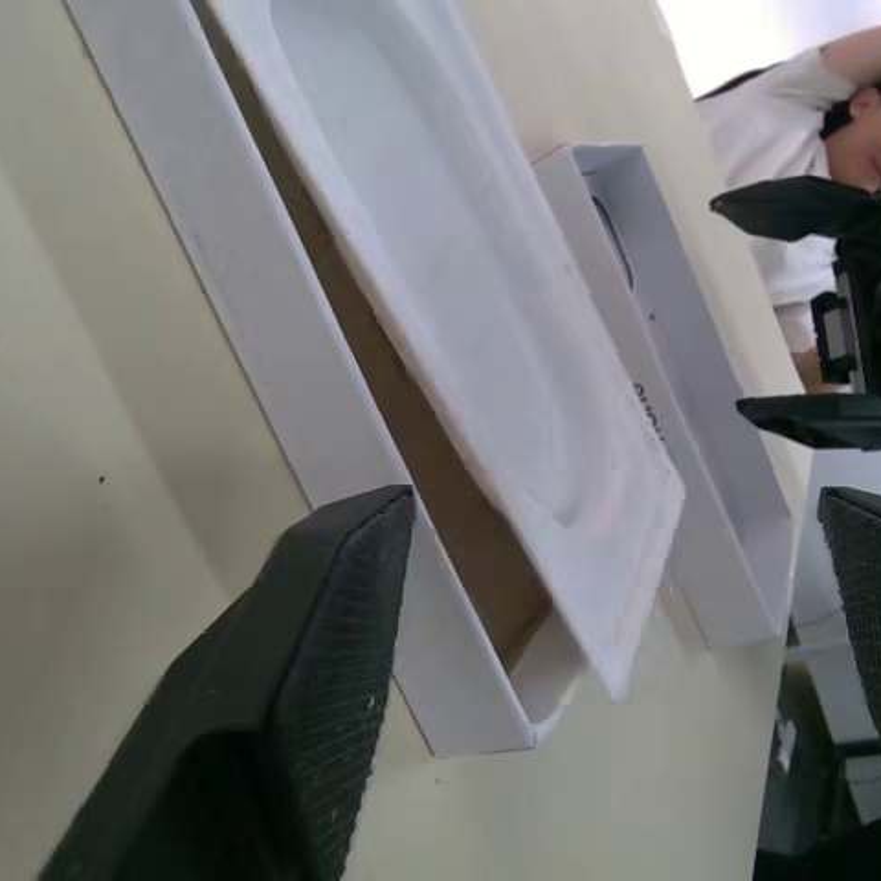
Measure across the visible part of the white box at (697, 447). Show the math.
True size ≈ 22.2 cm
Endpoints: (597, 145), (762, 640)
Apparent size = √((762 − 597)² + (640 − 145)²) = 522 px
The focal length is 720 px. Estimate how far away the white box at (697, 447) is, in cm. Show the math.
Depth = focal length × true size / apparent size = 720 × 22.2 / 522 = 30.6 cm
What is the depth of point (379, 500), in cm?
10.0
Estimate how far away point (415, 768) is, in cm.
12.8
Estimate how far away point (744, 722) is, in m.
0.283
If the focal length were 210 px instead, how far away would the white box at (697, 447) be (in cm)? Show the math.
Depth = focal length × true size / apparent size = 210 × 22.2 / 522 = 8.9 cm
